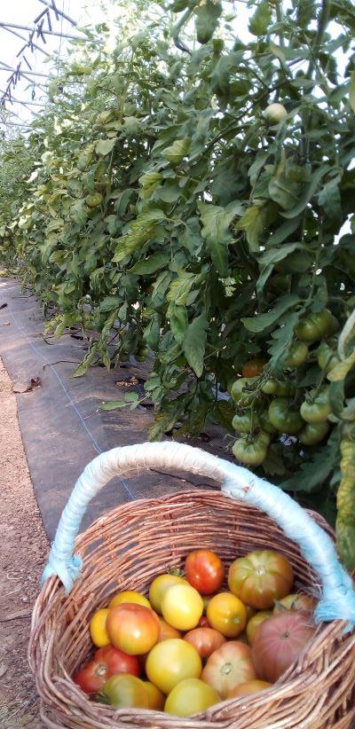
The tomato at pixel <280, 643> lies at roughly 3.9 ft from the camera.
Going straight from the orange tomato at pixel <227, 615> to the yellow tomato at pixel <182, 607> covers 0.2 ft.
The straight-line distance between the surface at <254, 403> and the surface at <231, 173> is 1.1 ft.
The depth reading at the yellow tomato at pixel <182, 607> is 4.4 ft.
